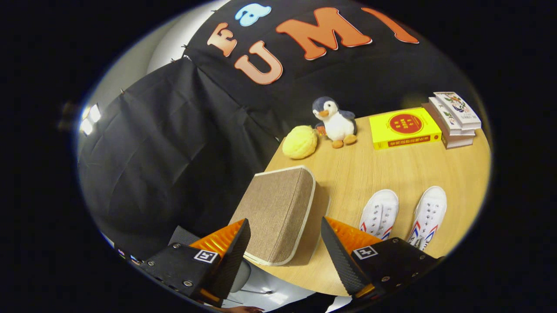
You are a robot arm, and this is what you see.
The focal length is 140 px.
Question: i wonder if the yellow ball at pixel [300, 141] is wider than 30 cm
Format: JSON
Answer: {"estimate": false}

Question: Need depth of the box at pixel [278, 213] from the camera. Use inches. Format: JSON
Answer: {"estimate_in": 10.8}

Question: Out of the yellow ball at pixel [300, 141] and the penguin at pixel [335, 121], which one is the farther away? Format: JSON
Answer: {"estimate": "yellow ball"}

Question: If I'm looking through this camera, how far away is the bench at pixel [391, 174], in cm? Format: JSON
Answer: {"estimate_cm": 32.7}

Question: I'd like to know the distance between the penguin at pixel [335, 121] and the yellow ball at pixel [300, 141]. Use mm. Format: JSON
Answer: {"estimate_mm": 181}

